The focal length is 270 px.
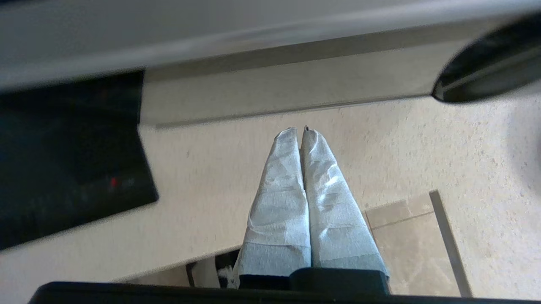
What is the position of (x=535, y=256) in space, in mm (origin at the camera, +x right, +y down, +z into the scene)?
(354, 139, 357)

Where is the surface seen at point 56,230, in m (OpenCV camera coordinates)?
(-0.351, 0.127, 0.433)

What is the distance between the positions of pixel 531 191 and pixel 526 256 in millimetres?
89

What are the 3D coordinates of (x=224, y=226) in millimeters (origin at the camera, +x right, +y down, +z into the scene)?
(-69, 107, 396)

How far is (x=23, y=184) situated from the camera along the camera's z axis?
1.435 feet

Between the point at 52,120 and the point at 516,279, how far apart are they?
719 mm

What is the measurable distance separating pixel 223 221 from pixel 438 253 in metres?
0.307

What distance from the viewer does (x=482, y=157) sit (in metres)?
0.349

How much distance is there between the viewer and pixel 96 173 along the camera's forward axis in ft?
1.374

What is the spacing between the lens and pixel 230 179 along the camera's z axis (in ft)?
1.284

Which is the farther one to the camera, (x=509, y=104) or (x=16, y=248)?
(x=16, y=248)

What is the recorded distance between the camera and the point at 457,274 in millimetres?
372

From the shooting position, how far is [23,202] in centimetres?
43.9

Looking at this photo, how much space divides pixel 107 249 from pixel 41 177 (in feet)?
0.528

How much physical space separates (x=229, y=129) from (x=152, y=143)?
0.399 ft

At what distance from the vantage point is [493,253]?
1.182 ft

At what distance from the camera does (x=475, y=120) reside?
346 mm

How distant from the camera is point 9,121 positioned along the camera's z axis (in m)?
0.433

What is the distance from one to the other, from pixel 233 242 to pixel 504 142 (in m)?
0.389
